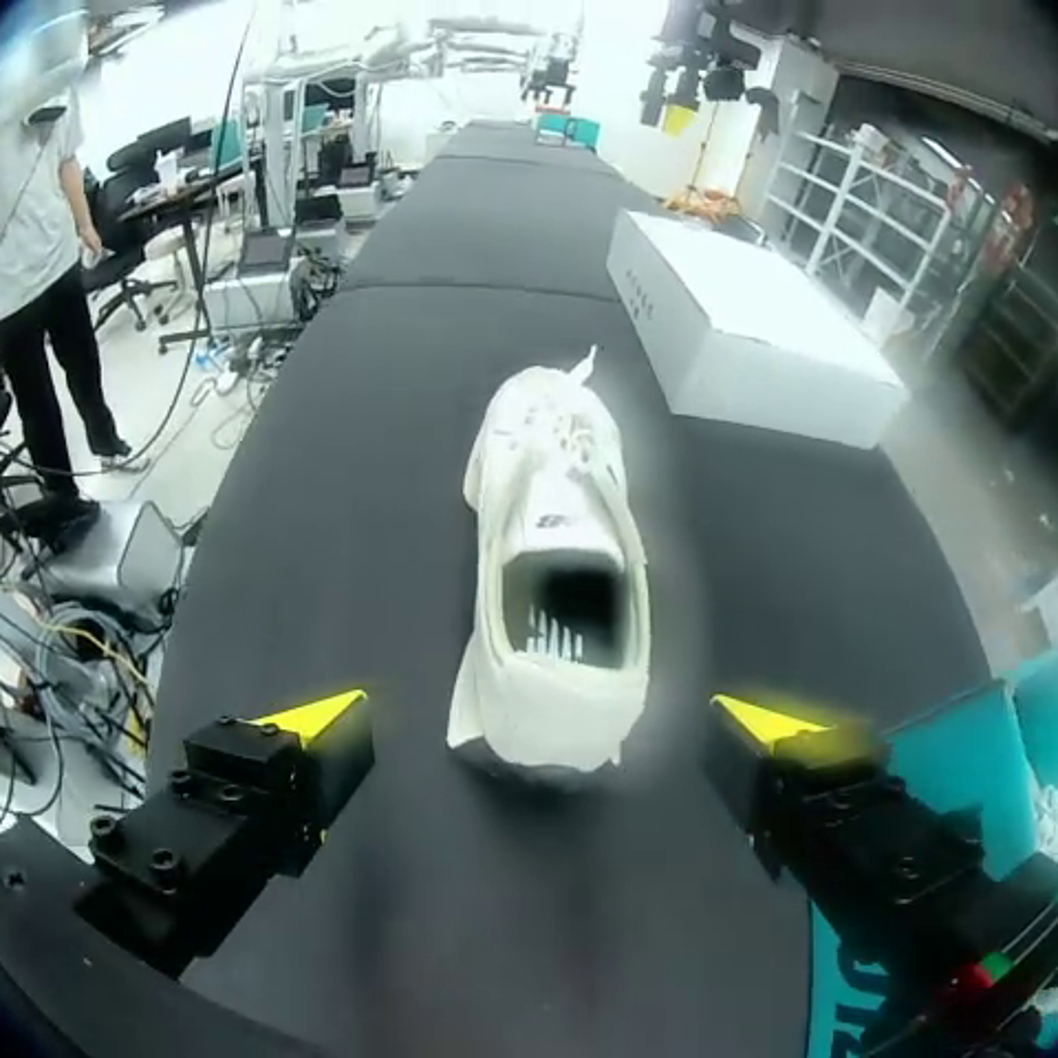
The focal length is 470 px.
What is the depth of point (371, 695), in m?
0.234
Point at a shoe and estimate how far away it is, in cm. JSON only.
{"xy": [552, 677], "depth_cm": 15.0}
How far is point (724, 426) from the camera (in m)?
0.427
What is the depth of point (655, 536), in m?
0.330
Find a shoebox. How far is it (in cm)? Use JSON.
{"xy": [748, 342], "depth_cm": 35.3}
